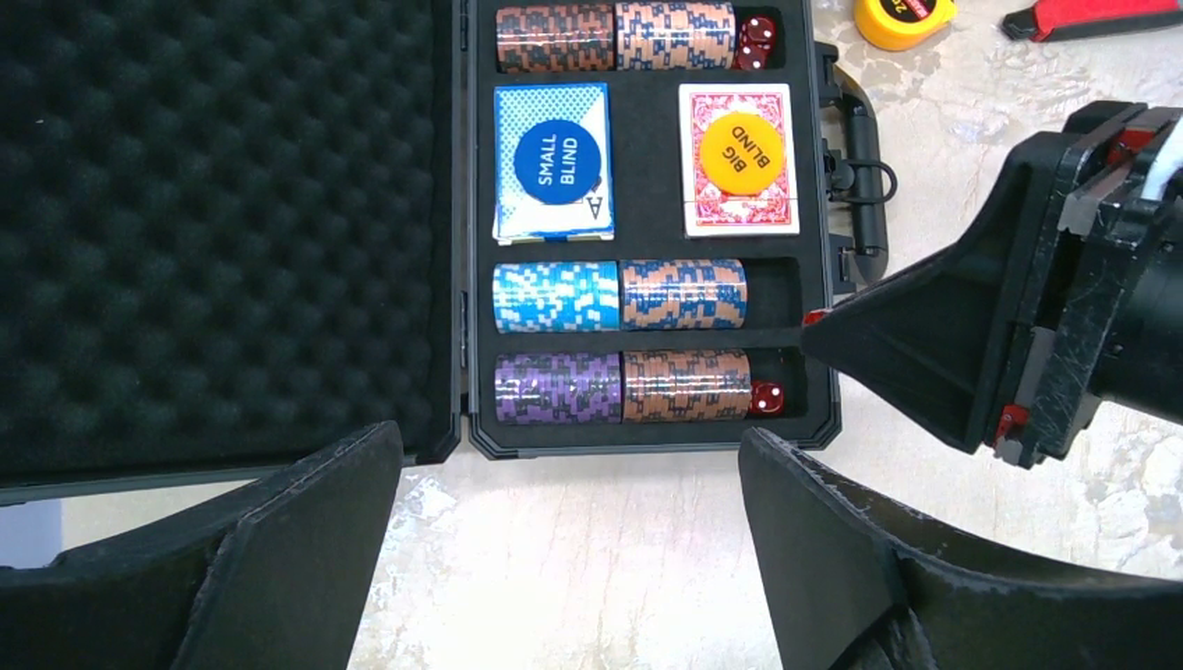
Q1. How far is the blue disc at pixel x=555, y=157 from where the picture was taken? Roughly is fine.
A1. 337 mm.

Q2. The yellow disc at pixel x=741, y=150: how wide? Roughly is fine.
A2. 47 mm.

Q3. 20 mm of clearance, enough for the blue disc at pixel x=555, y=157? Yes or no?
A3. No.

Q4. How far is the yellow disc at pixel x=741, y=150 located from the red die at pixel x=766, y=390? Roughly is fine.
A4. 138 mm.

